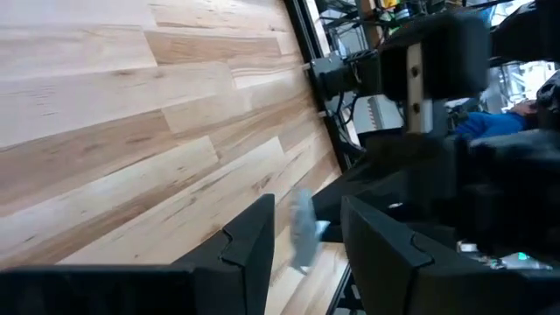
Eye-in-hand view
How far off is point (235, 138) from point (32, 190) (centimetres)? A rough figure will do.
about 23 cm
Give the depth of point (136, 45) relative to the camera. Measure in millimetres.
about 290 mm
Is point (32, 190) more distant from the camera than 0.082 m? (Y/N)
Y
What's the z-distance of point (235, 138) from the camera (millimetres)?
about 388 mm
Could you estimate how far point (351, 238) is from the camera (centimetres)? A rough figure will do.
about 9 cm
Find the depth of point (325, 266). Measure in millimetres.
about 532 mm
